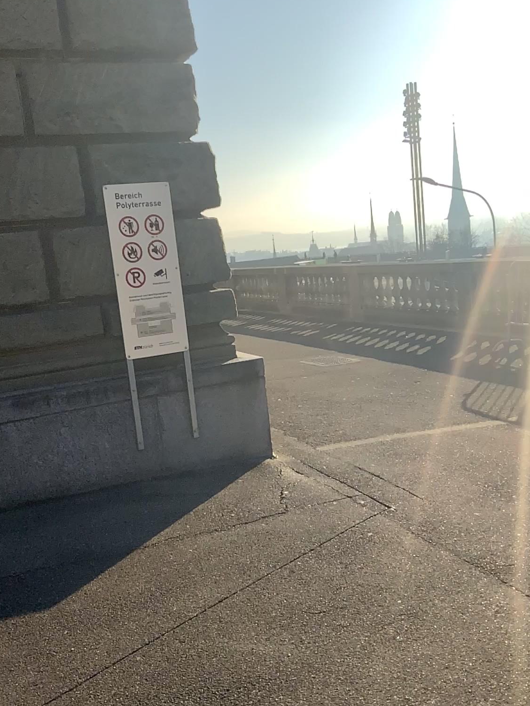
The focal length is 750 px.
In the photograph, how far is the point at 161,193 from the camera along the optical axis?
4.78m

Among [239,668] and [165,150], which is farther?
[165,150]

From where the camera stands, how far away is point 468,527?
3881mm

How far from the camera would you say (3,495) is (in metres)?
4.56

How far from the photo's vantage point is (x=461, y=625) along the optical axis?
9.51 feet

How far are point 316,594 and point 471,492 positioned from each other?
5.13ft

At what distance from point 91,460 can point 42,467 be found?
0.32m

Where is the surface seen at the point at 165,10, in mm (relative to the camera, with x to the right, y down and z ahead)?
(-646, -2225, 4854)

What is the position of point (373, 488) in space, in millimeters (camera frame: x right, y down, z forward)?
(660, 829, 4566)

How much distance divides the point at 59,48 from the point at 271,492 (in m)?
3.05

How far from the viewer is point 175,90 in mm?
4952

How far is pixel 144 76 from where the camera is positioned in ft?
15.9

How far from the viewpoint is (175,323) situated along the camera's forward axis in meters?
4.88

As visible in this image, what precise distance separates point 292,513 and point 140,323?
159 centimetres

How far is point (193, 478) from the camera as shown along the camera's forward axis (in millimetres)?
4923

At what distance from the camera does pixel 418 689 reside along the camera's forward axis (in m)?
2.52

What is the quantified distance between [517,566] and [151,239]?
9.58 ft

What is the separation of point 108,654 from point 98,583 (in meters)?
0.62

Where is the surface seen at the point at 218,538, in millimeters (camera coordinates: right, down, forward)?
(-245, 970, 3919)
